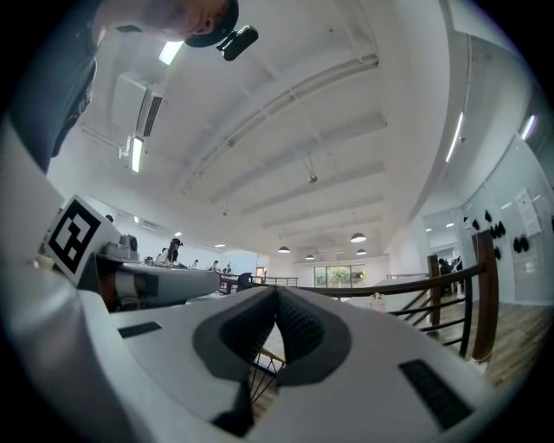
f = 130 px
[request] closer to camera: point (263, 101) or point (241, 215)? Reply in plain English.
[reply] It looks like point (263, 101) is nearer.
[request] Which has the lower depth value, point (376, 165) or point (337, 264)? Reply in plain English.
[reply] Point (376, 165), by the look of it.
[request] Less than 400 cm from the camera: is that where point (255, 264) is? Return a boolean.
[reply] false
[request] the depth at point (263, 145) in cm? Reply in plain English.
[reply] It's 281 cm away.
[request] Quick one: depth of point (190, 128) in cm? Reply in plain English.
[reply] 209 cm or so.
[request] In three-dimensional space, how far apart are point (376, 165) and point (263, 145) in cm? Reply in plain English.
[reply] My estimate is 321 cm.
